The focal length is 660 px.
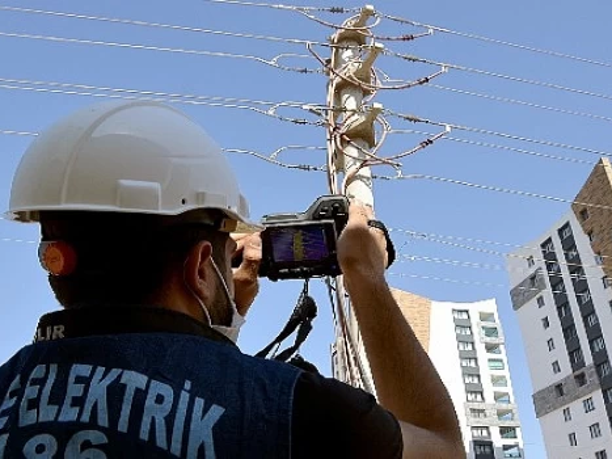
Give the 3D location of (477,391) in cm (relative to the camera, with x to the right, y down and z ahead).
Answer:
(1706, 1609, 6588)

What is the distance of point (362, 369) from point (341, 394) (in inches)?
94.5

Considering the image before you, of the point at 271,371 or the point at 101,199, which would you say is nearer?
the point at 271,371

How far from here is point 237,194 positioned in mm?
1257

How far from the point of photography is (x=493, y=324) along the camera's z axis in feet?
231

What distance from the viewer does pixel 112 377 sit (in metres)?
0.89

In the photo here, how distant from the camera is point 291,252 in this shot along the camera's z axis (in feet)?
5.24

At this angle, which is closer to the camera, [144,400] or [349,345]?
[144,400]

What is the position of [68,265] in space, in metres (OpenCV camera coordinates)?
(-0.36, 0.06, 1.03)

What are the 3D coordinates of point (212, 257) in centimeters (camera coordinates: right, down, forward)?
(-15, 5, 110)

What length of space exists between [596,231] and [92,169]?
53925mm

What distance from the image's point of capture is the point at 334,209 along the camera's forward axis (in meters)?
1.63

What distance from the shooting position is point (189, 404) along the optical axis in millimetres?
871

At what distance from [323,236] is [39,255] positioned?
0.70 m

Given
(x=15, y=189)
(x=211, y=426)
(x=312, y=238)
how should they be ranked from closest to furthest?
1. (x=211, y=426)
2. (x=15, y=189)
3. (x=312, y=238)

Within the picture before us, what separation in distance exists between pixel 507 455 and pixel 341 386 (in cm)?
6873

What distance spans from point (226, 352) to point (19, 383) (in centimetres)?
29

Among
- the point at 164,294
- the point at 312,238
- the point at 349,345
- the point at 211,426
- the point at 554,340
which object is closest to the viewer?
the point at 211,426

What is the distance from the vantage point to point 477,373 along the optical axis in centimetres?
6663

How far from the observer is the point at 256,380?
2.95 feet

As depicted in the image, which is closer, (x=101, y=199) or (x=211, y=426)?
(x=211, y=426)

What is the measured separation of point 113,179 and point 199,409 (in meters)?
0.44

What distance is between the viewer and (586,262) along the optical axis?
50.2 meters
